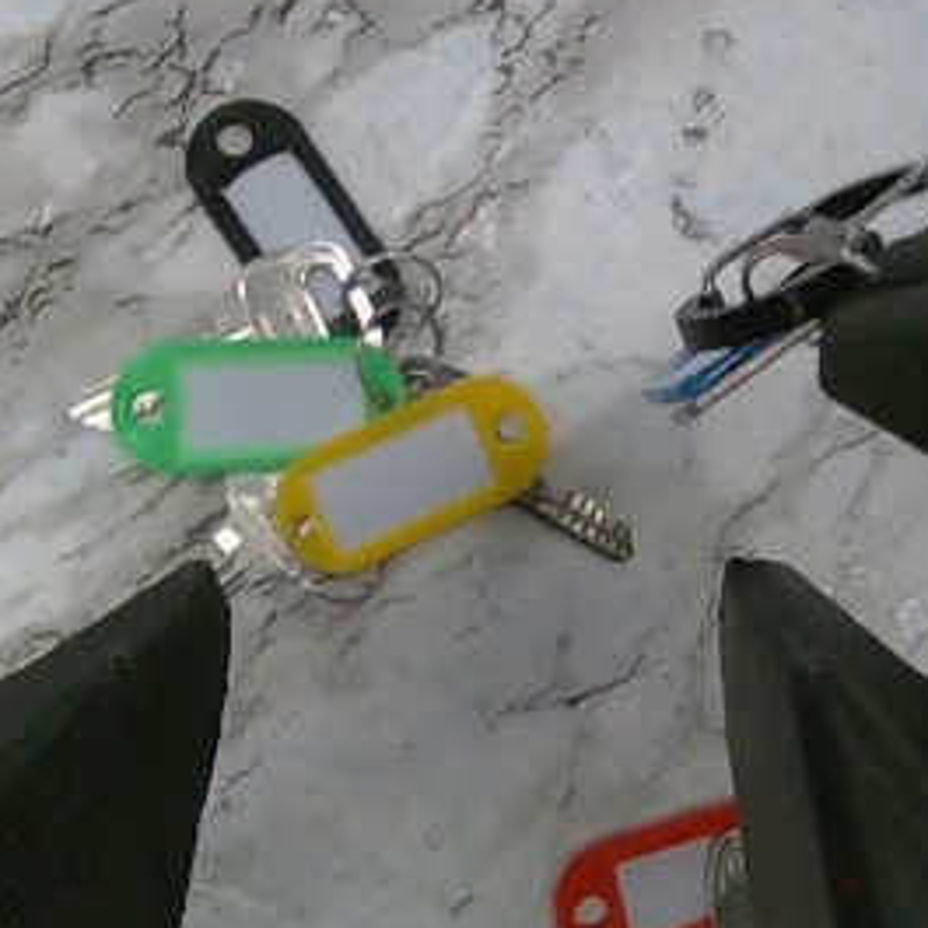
### With the camera turning leftward, would whatever is at the centre of the current view leave the shot earlier or later than the green tag at 197,404?
[1] earlier
[2] later
[1]

### In a horizontally flipped, selfie-style version of this photo, is the green tag at 197,404 on the left or right?
[1] left
[2] right
[2]

